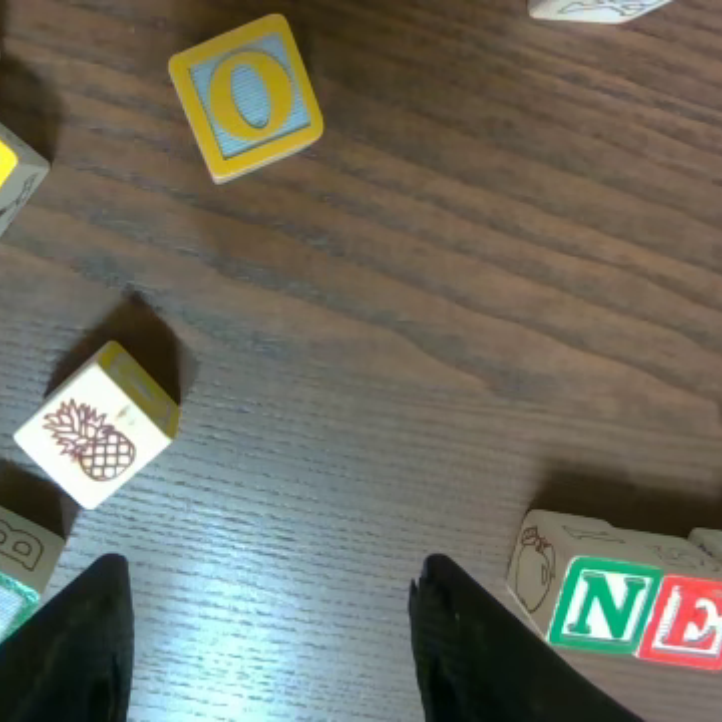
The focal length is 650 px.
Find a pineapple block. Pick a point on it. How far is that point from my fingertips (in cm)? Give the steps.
Where the fingertips would meet: at (260, 592), depth ≈ 9.5 cm
Pineapple block: at (95, 434), depth ≈ 16.7 cm
Forward = object depth - fingertip depth = 16.7 - 9.5 = 7.2 cm
Right of the fingertips ≈ -4.3 cm
Down from the fingertips ≈ -1.5 cm
Straight-line distance = sqrt(forward^2 + right^2 + down^2) = sqrt(7.2^2 + (-4.3)^2 + (-1.5)^2) = 8.5 cm
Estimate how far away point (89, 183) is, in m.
0.18
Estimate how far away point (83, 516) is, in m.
0.20
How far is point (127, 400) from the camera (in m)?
0.17
